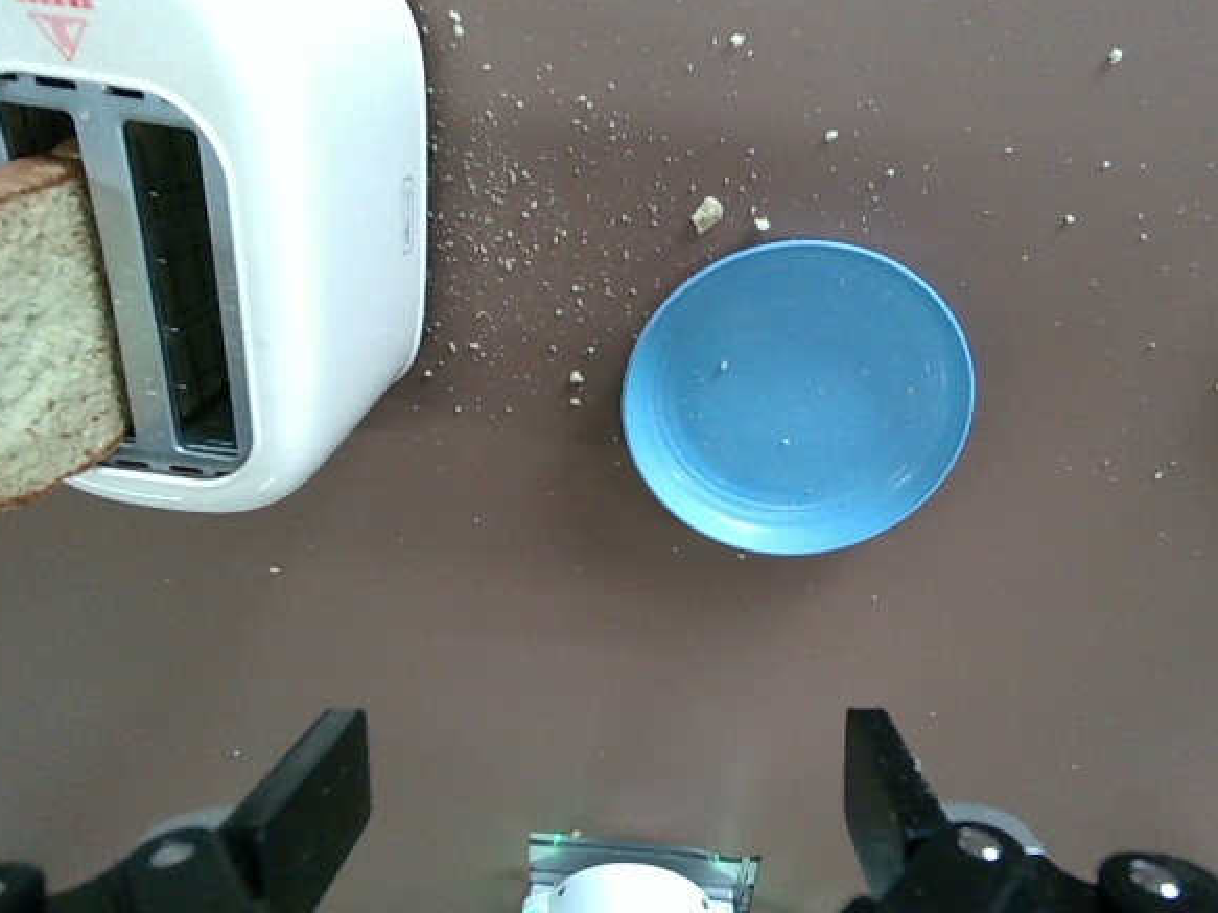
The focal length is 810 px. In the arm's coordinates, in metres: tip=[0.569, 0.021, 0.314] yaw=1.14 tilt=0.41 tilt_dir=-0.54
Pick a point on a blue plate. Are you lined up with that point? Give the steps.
Blue plate: pixel (801, 391)
Spot straight below the gripper: (666, 255)
Offset right in the image ≈ 0.077 m
Offset up in the image ≈ -0.080 m
Image right, in the arm's axes = (cos(yaw), sin(yaw)) = (cos(1.14), sin(1.14)) = (0.418, 0.909)
Image up, in the arm's axes = (-sin(yaw), cos(yaw)) = (-0.909, 0.418)
Move = offset right × image right + offset up × image up = 0.077 × (0.418, 0.909) + (-0.080) × (-0.909, 0.418) = (0.105, 0.037) m
Goal = tip + move = (0.569, 0.021) + (0.105, 0.037) = (0.674, 0.058) m
Distance to move = √(0.105² + 0.037²) = 0.111 m
Lined up (within 0.02 m)? 0.111 ≥ 0.02, so no
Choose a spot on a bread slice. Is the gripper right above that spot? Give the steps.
Bread slice: pixel (57, 416)
Spot straight below the gripper: (666, 255)
Offset right in the image ≈ -0.216 m
Offset up in the image ≈ 0.000 m
Image right, in the arm's axes = (cos(yaw), sin(yaw)) = (cos(1.14), sin(1.14)) = (0.418, 0.909)
Image up, in the arm's axes = (-sin(yaw), cos(yaw)) = (-0.909, 0.418)
Move = offset right × image right + offset up × image up = -0.216 × (0.418, 0.909) + 0.000 × (-0.909, 0.418) = (-0.090, -0.196) m
Goal = tip + move = (0.569, 0.021) + (-0.090, -0.196) = (0.479, -0.175) m
Distance to move = √((-0.090)² + (-0.196)²) = 0.216 m
Lined up (within 0.02 m)? 0.216 ≥ 0.02, so no
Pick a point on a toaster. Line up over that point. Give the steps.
Toaster: pixel (224, 55)
Spot straight below the gripper: (666, 255)
Offset right in the image ≈ -0.134 m
Offset up in the image ≈ 0.116 m
Image right, in the arm's axes = (cos(yaw), sin(yaw)) = (cos(1.14), sin(1.14)) = (0.418, 0.909)
Image up, in the arm's axes = (-sin(yaw), cos(yaw)) = (-0.909, 0.418)
Move = offset right × image right + offset up × image up = -0.134 × (0.418, 0.909) + 0.116 × (-0.909, 0.418) = (-0.161, -0.073) m
Goal = tip + move = (0.569, 0.021) + (-0.161, -0.073) = (0.408, -0.052) m
Distance to move = √((-0.161)² + (-0.073)²) = 0.177 m
Lined up to begin with (within 0.02 m)? 0.177 ≥ 0.02, so no
